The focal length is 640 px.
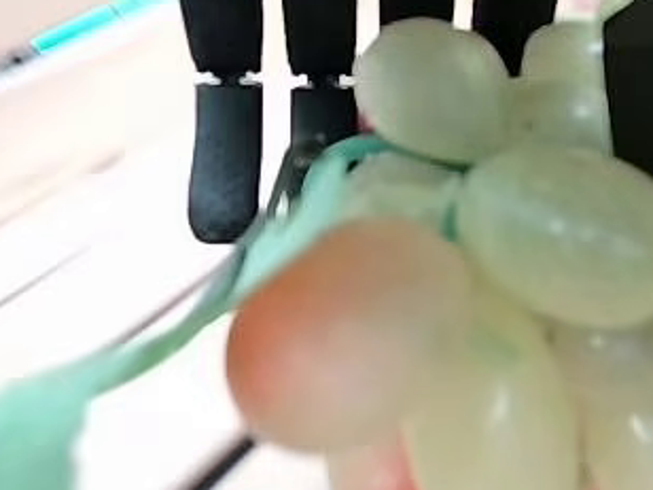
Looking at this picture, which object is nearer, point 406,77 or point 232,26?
point 406,77

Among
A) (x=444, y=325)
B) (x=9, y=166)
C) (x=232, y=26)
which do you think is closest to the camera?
(x=444, y=325)

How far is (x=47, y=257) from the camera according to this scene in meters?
0.295

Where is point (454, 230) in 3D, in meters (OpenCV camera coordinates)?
(0.015, -0.002, 0.075)

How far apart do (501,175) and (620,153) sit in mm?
15

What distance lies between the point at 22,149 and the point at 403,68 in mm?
267

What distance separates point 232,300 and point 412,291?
45mm

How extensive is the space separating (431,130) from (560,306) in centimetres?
2.7

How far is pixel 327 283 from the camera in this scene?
6.8cm

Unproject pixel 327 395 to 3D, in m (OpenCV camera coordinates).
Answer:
(0.000, 0.015, 0.066)

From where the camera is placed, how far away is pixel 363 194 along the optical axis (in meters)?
0.077

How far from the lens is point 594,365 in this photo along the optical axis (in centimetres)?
7.7

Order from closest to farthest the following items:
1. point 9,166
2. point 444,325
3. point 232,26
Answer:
point 444,325, point 232,26, point 9,166

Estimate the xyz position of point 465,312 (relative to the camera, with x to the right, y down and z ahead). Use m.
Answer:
(0.016, 0.007, 0.073)

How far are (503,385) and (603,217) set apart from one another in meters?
0.021

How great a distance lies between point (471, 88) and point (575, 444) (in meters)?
0.046

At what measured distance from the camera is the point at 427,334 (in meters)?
0.069

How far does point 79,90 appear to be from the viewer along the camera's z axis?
30.9cm

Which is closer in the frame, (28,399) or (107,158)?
(28,399)

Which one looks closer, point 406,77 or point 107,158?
point 406,77

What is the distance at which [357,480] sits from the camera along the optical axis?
8.9 centimetres

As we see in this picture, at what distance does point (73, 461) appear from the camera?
0.093 meters

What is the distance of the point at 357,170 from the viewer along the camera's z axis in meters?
0.081
